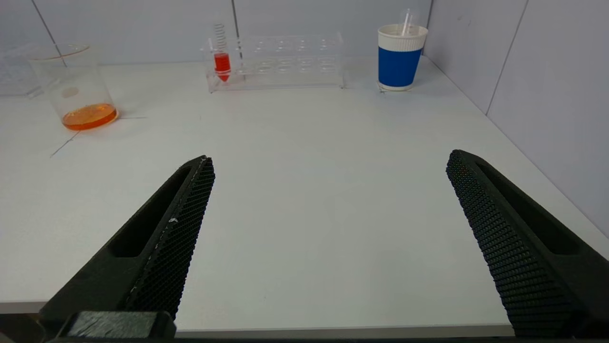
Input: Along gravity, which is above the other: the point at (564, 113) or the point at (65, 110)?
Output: The point at (564, 113).
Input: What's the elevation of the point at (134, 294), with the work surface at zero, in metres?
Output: 0.154 meters.
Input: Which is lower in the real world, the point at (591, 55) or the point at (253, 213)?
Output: The point at (253, 213).
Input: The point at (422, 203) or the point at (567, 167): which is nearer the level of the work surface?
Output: The point at (422, 203).
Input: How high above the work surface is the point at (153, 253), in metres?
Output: 0.153 meters.
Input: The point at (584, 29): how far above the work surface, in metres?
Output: 0.138 meters.
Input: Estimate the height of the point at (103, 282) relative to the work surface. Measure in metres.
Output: 0.155 meters.
